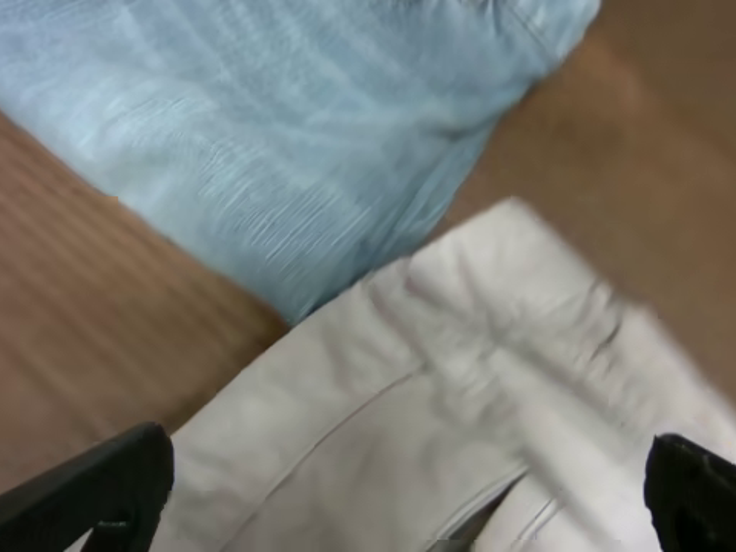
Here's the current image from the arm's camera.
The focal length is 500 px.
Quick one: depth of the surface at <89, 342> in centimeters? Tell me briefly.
It's about 21.0 cm away.
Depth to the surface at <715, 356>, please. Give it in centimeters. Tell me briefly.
Depth: 24.4 cm.
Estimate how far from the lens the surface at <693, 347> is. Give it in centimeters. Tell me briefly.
It's roughly 24.3 cm from the lens.
